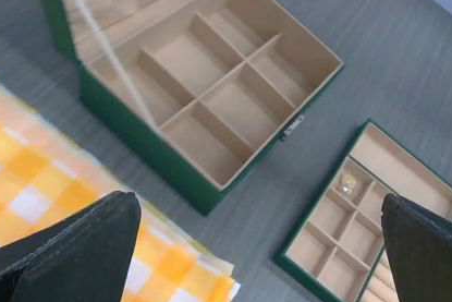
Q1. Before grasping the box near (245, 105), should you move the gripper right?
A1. No.

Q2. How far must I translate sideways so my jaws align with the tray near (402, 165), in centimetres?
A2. Maybe 17.2 centimetres right.

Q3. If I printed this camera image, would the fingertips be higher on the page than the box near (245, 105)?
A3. No.

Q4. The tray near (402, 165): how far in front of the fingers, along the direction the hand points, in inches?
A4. Roughly 9.5 inches ahead of the tips.

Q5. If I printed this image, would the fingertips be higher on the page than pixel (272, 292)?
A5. Yes.

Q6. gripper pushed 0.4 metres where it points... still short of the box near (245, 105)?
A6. No.

